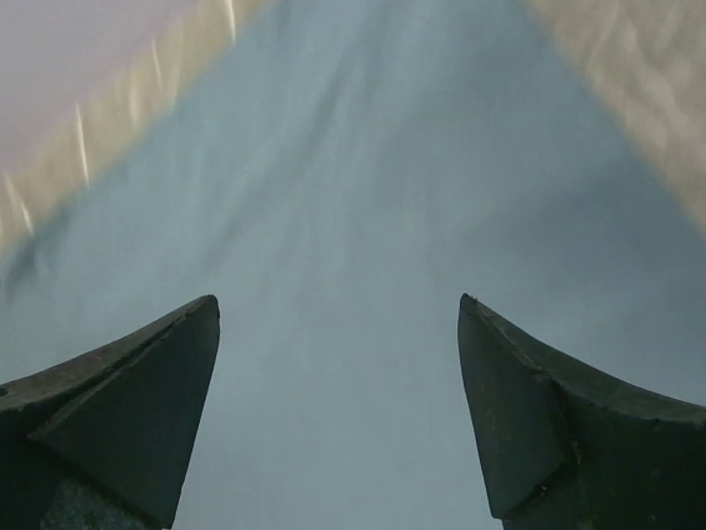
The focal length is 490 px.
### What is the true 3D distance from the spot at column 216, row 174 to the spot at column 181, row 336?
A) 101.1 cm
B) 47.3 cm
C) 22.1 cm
C)

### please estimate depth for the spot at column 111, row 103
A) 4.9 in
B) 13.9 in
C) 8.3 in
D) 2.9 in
B)

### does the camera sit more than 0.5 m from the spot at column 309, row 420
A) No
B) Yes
A)

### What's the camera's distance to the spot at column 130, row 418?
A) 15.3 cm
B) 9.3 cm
B)

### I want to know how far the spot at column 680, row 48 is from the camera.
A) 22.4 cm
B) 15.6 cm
A)

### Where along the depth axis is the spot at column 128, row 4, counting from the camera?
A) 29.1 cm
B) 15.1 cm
A)

